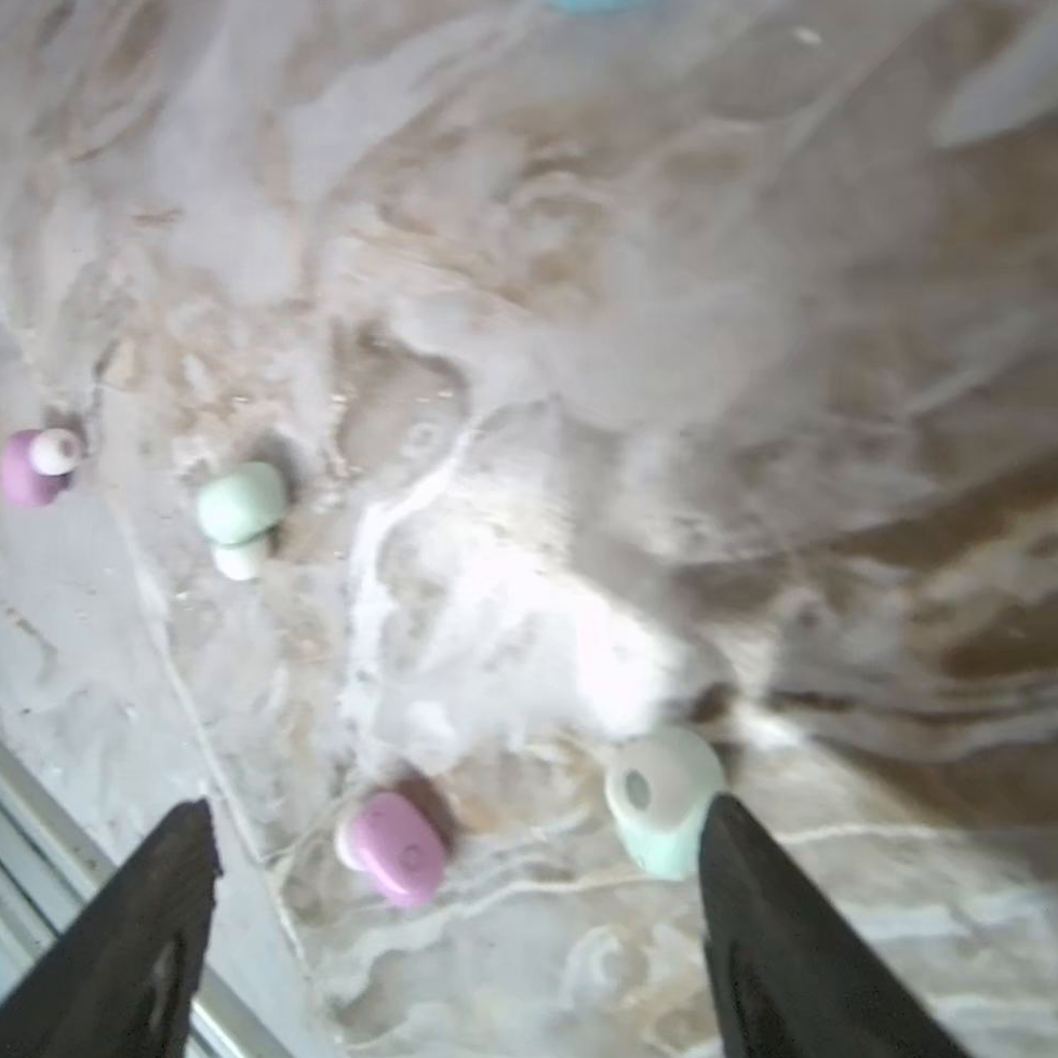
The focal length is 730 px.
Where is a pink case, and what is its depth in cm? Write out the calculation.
Location: (389, 842)
Edges: (359, 811), (436, 889)
Apparent size = sqrt((436 - 359)**2 + (889 - 811)**2) = 110 px
True size ~ 2.1 cm
Distance = focal length * true size / apparent size = 730 * 2.1 / 110 = 13.9 cm
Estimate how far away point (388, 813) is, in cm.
15.1
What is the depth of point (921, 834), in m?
0.103
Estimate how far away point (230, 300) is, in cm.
16.2
